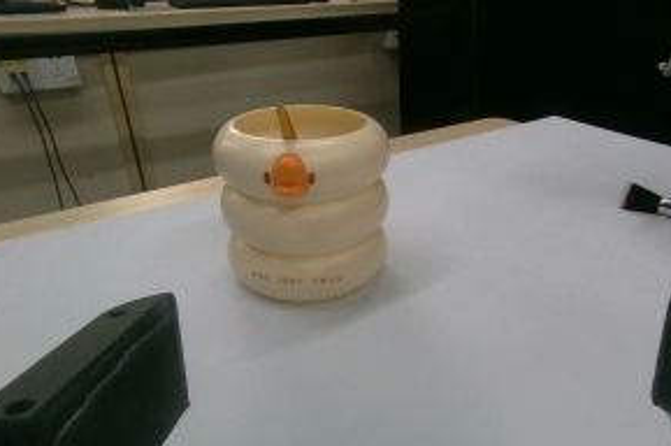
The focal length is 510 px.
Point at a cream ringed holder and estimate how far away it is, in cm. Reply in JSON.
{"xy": [302, 203], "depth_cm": 27.1}
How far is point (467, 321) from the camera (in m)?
0.292
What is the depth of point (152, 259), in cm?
35.3
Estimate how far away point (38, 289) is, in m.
0.321
